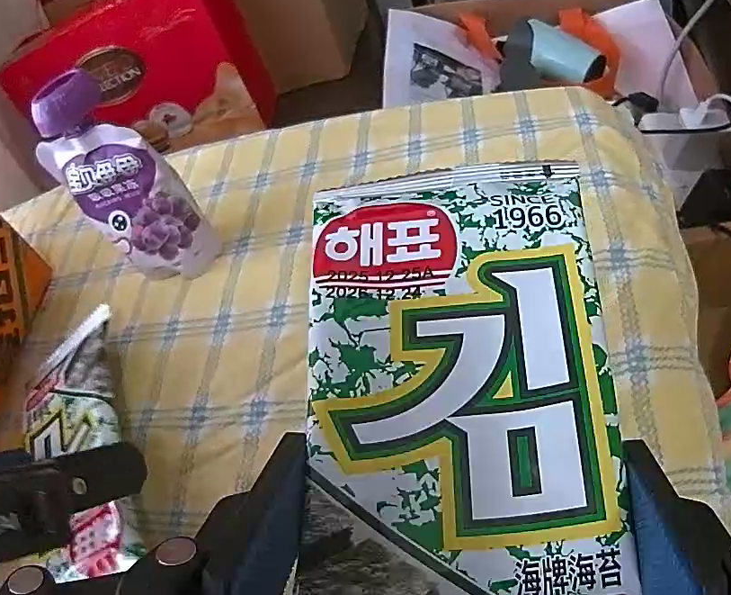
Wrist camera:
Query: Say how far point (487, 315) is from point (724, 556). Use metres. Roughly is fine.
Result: Roughly 0.07 m
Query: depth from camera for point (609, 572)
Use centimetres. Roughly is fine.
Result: Roughly 9 cm
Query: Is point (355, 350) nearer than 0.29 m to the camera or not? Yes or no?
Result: Yes
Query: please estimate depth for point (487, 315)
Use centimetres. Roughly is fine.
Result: Roughly 12 cm
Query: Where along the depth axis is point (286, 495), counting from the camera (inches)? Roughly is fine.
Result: Roughly 4 in
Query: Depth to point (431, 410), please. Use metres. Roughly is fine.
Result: Roughly 0.11 m
